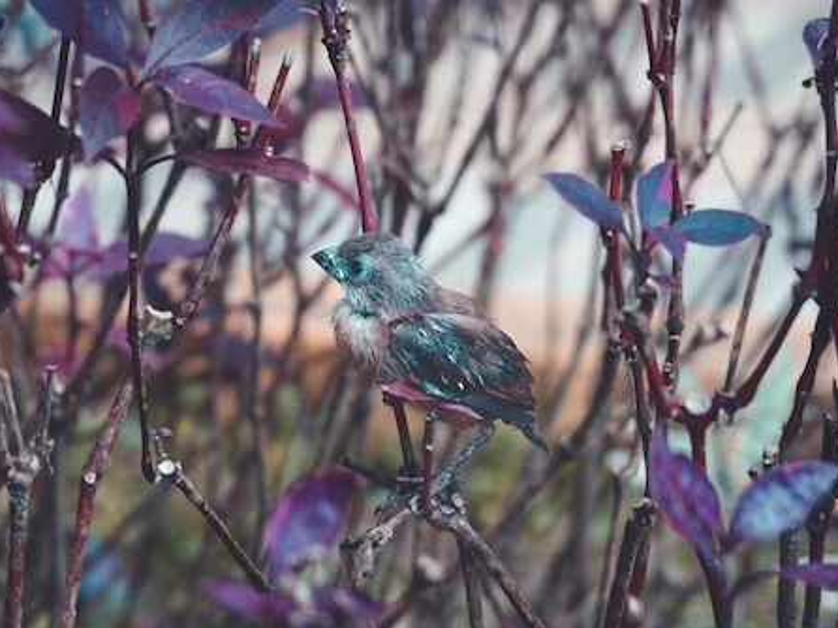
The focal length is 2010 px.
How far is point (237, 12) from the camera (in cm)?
62.8
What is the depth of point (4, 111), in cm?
59.2
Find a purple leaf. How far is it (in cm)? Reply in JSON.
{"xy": [0, 117], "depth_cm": 59.0}
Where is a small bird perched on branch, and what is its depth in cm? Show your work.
Position in the image: (427, 339)
Edges: (325, 249), (545, 448)
Size in pixels = √((545 − 325)² + (448 − 249)²) = 297 px
Actual size ≈ 10.3 cm
Depth = focal length × actual size / size in pixels = 2010 × 10.3 / 297 = 69.7 cm
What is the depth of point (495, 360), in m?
0.695
